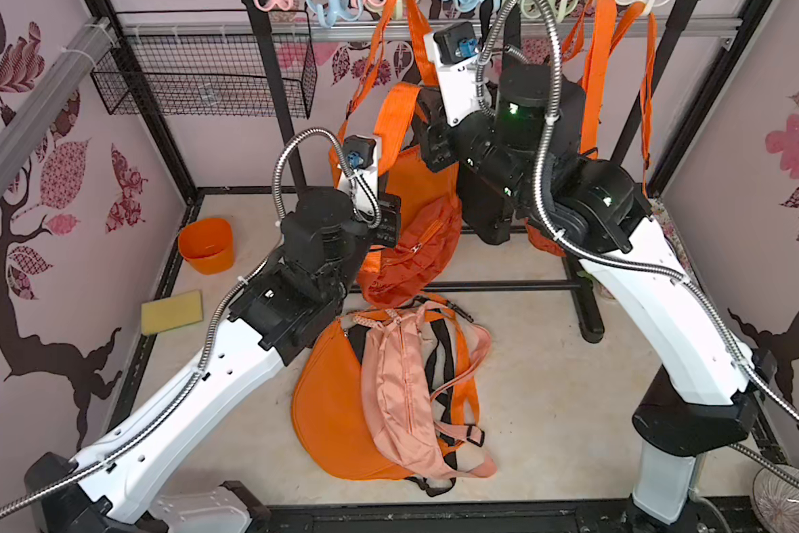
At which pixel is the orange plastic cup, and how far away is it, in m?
(201, 240), 1.126 m
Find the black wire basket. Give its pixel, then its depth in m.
(271, 74), 0.716 m
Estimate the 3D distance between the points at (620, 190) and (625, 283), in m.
0.082
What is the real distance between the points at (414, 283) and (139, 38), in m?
0.693
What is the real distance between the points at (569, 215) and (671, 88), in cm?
87.9
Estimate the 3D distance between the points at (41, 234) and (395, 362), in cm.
60.4
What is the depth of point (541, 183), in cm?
41.2
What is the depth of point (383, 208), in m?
0.581
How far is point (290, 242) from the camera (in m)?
0.479
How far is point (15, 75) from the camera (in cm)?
71.7
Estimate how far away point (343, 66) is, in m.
1.030
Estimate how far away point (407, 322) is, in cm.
92.1
